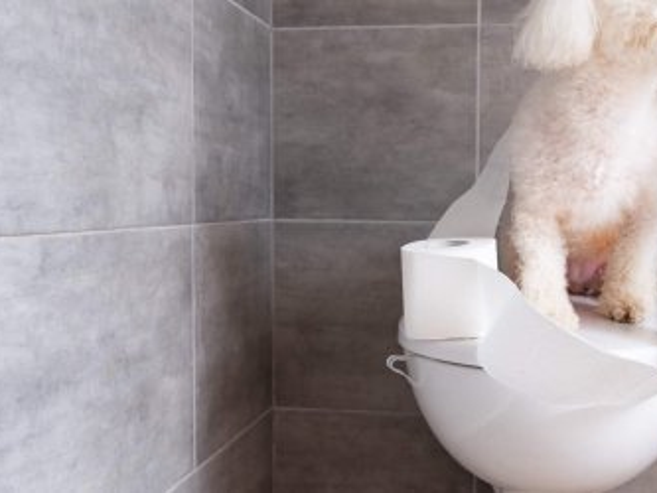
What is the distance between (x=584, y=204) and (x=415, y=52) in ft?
2.02

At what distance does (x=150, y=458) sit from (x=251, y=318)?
0.47 metres

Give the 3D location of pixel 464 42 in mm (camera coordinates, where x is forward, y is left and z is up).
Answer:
(1664, -255, 382)

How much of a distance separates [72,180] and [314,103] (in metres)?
0.81

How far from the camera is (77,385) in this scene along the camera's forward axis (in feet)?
3.34

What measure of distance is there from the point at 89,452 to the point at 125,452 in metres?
0.09

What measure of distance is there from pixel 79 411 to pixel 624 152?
755mm

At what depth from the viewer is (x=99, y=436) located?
1066 millimetres

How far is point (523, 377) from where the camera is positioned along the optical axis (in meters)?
1.03

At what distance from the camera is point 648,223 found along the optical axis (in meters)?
1.22

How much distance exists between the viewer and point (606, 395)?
1.01 metres

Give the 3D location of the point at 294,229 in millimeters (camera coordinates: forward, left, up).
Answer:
(1755, 65, 33)

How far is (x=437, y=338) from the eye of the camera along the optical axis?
45.3 inches

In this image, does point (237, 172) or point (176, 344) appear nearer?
point (176, 344)

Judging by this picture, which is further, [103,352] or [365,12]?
[365,12]

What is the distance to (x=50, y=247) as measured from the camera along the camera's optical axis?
958 millimetres

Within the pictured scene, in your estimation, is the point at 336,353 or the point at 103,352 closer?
the point at 103,352

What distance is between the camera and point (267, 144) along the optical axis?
1.73 m

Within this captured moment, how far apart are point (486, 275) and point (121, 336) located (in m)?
0.45

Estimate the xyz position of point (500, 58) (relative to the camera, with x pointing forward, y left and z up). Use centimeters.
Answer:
(165, -32, 35)

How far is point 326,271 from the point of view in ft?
5.74

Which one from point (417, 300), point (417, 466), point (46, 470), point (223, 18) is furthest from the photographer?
point (417, 466)

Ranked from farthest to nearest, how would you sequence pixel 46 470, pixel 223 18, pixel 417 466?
pixel 417 466 > pixel 223 18 > pixel 46 470
